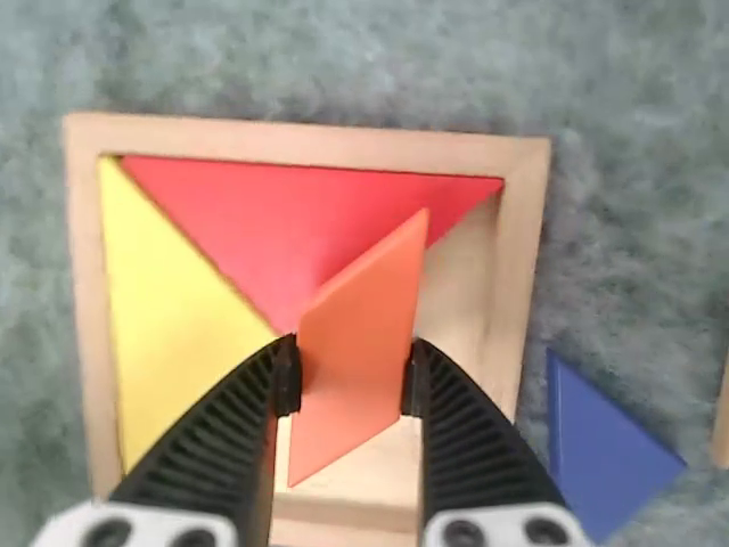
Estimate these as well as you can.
Query: From where this photo was taken, how far away is the red triangle near (297, 217), in inches? Answer in JSON.
Result: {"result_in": 5.3}
Query: Quick one: depth of the wooden tray near (309, 130), in inches? Answer in JSON.
Result: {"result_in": 5.1}
Query: What distance is the point at (31, 225) from the camera at, in inches? Answer in JSON.
Result: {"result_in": 6.1}
Query: How far off is the violet triangle near (605, 439) from whoever took this picture, in inches? Answer in JSON.
Result: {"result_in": 5.5}
Query: How far does the point at (328, 132) lie from the point of view of this shot, in inches? Answer in JSON.
Result: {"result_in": 5.1}
